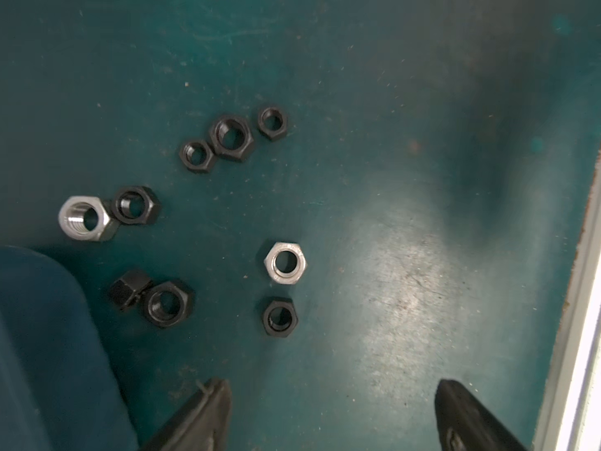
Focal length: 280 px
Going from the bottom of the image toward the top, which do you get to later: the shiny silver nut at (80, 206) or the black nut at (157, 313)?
the shiny silver nut
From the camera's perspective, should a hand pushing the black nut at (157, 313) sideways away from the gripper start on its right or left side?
right
